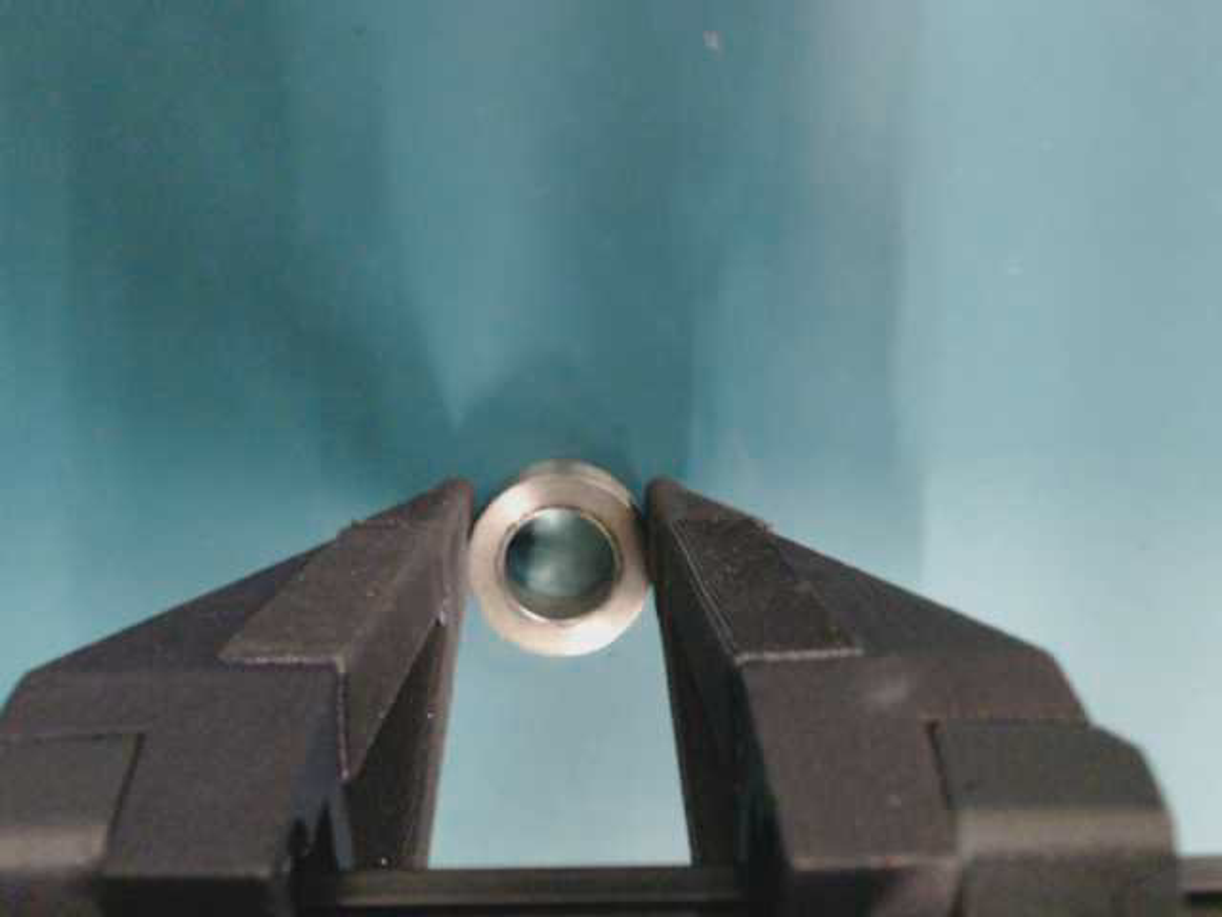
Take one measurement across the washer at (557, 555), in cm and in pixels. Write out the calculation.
Physical size ≈ 2.6 cm
Edge pixels: (549, 462), (567, 654)
Apparent size = √((567 - 549)² + (654 - 462)²) = 193 px
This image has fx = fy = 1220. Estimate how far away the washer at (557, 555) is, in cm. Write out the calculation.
Distance = focal length × physical size / apparent size = 1220 × 2.6 / 193 = 16.4 cm
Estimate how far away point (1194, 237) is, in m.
0.163
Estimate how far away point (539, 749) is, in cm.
17.2
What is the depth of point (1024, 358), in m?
0.165
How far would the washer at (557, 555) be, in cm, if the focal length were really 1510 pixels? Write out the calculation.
Distance = focal length × physical size / apparent size = 1510 × 2.6 / 193 = 20.3 cm
